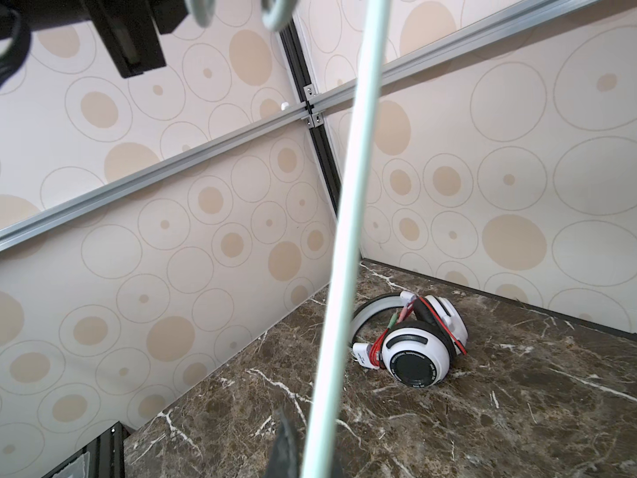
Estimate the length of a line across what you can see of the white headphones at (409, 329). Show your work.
Physical size ≈ 13.8 cm
Endpoints: (401, 381), (415, 295)
Apparent size = √((415 - 401)² + (381 - 295)²) = 87 px
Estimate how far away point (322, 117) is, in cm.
76.0
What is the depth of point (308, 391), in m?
0.548
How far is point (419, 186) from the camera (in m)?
0.638
